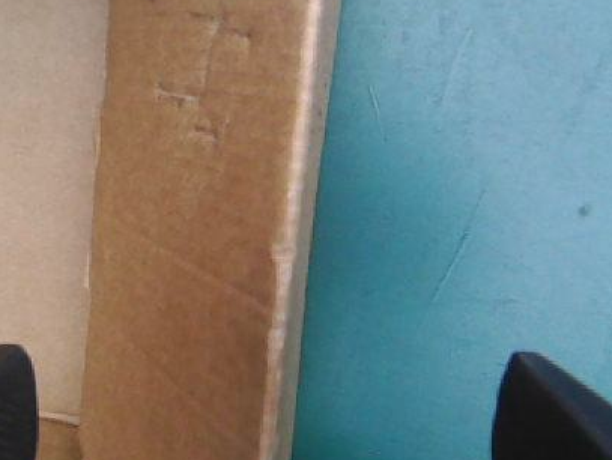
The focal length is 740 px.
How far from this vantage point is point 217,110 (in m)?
0.161

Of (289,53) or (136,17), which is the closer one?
(289,53)

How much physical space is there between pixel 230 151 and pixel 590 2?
143 millimetres

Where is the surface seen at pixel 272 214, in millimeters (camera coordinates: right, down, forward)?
(-7, -3, 146)

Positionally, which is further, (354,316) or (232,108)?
(354,316)

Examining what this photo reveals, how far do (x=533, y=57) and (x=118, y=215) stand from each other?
13.9 centimetres

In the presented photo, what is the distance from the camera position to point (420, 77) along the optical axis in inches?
9.58

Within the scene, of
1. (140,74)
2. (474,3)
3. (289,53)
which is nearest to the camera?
(289,53)

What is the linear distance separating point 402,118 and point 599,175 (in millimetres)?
64

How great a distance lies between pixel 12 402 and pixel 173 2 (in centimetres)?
10.7

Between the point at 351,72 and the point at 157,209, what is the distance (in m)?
0.093

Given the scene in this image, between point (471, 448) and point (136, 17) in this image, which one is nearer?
point (136, 17)

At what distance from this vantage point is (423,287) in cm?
25.1

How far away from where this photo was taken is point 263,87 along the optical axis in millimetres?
149

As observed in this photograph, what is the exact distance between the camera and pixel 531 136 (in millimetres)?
243

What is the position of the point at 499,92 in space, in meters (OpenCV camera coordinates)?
(0.062, -0.044, 0.242)

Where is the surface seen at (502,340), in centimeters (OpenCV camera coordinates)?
(6.5, 3.6, 25.2)

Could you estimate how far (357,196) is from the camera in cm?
24.9

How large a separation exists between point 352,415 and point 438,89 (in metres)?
0.114

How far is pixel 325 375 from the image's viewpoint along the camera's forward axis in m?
0.257

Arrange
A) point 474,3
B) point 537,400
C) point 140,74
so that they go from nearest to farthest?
point 537,400 → point 140,74 → point 474,3

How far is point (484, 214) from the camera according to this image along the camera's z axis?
0.811ft

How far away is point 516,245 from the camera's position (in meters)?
0.248
